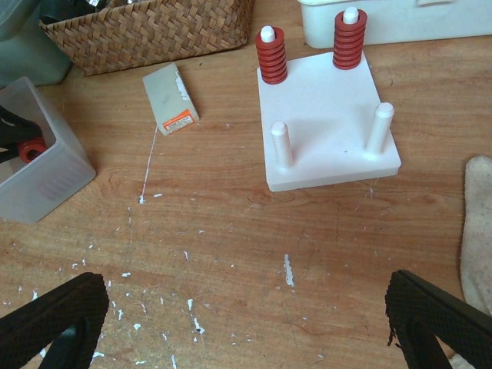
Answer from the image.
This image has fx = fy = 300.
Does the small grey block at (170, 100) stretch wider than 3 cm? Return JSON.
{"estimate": true}
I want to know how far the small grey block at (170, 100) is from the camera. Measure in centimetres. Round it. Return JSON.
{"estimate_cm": 36}
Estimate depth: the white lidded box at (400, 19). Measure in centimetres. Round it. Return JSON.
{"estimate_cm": 31}
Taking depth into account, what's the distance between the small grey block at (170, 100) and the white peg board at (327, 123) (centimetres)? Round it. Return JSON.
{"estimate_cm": 19}
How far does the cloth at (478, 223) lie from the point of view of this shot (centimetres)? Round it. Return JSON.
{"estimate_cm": 23}
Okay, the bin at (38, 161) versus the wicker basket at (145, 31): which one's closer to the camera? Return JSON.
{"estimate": "bin"}
